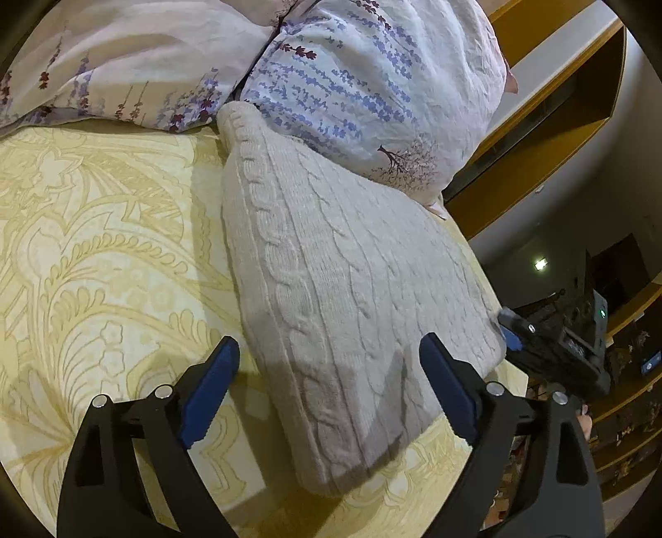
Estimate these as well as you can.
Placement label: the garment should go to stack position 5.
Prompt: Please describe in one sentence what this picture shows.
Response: A wrist-mounted camera view shows gripper fingers in front of a folded, cream knitted garment on a yellow patterned bed with floral pillows behind it, while another gripper reaches in from the right.

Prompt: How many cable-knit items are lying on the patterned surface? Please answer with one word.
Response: One

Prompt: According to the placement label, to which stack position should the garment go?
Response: The garment should go to stack position 5.

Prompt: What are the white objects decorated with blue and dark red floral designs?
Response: They are pillows with a floral print.

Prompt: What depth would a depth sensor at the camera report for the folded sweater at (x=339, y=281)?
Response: 119 mm

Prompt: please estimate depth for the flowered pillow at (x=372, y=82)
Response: 196 mm

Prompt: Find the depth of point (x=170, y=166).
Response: 144 mm

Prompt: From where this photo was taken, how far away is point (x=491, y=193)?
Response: 1445 mm

